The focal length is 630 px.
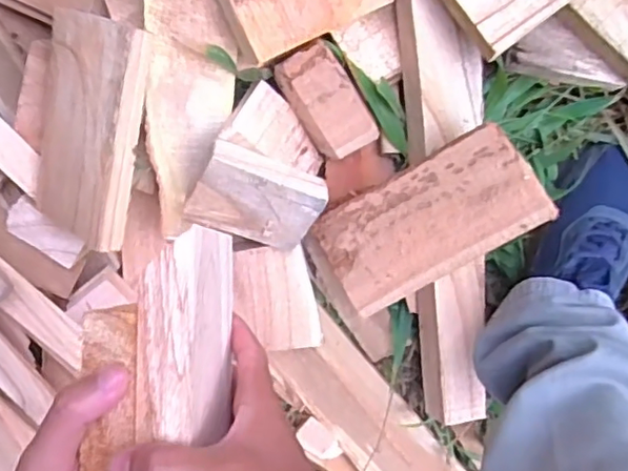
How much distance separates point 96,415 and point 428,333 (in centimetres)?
43.7

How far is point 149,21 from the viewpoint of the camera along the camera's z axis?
56.0 cm

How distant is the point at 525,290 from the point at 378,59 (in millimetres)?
262

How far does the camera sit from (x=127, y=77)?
1.829ft

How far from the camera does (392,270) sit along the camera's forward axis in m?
0.627

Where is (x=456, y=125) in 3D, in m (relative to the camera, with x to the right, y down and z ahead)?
(0.133, -0.103, 0.591)

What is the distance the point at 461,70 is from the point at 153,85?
0.944 feet

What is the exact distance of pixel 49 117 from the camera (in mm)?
635

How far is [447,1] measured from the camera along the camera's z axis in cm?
53.8

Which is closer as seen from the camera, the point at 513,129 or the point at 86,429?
the point at 86,429

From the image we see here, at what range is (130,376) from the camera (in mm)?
319

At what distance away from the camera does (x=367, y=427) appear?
0.785m

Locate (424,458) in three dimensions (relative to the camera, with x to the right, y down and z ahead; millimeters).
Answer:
(136, 275, 782)

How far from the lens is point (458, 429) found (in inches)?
30.05

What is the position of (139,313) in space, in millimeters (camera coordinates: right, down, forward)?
(-89, 40, 322)

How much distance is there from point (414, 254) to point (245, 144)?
7.77 inches

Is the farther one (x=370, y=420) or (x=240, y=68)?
(x=370, y=420)

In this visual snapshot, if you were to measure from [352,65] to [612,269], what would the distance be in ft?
1.060

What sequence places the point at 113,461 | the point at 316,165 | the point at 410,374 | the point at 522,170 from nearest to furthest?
the point at 113,461 → the point at 522,170 → the point at 316,165 → the point at 410,374

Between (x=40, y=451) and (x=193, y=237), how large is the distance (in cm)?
12.5

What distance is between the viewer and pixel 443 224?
0.583 m

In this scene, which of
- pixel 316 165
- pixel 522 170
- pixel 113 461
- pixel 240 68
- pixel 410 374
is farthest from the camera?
pixel 410 374

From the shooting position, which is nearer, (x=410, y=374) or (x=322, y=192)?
(x=322, y=192)
